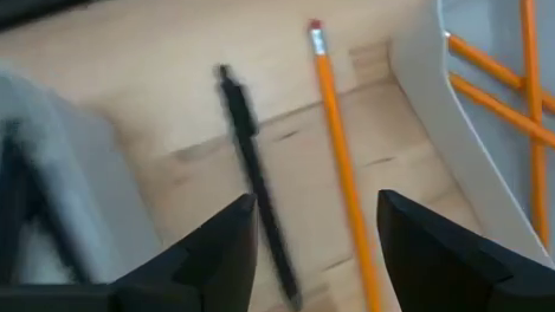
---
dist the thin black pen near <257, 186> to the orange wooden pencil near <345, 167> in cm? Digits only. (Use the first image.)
5.1
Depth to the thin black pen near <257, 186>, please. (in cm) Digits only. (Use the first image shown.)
21.6
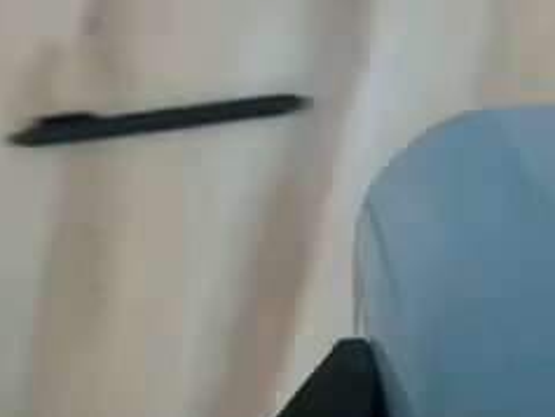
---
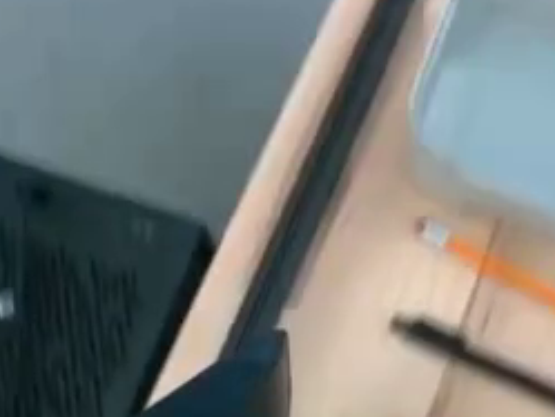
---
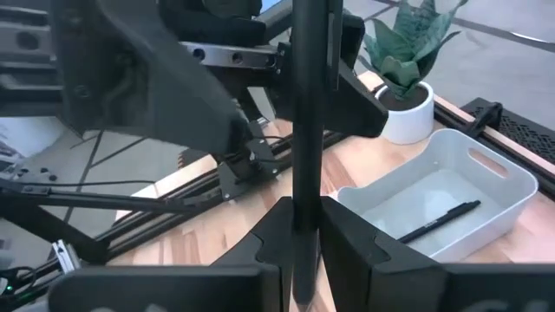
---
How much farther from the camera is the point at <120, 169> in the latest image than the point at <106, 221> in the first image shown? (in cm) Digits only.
241.6
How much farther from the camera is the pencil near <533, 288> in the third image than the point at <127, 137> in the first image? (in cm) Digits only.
18.2
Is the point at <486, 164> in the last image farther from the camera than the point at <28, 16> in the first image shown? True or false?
True
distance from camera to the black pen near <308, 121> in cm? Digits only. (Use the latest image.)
8.1
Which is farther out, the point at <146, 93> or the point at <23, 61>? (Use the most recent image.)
point at <23, 61>
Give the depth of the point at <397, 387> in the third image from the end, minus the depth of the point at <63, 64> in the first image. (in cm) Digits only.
-12.6
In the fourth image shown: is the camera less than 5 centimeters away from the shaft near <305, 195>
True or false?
False
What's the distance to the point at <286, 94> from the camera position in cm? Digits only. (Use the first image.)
22.0
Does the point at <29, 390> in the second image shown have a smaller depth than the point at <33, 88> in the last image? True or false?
False
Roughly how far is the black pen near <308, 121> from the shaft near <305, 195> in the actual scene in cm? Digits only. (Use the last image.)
2.5
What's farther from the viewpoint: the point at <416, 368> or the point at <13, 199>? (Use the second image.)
point at <13, 199>
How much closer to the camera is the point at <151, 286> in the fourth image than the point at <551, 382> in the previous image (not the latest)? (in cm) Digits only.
34.7
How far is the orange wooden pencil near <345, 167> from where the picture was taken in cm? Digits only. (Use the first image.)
21.8
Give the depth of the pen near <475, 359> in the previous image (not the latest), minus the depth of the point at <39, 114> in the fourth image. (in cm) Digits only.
27.9
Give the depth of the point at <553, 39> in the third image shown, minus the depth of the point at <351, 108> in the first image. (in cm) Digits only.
21.7
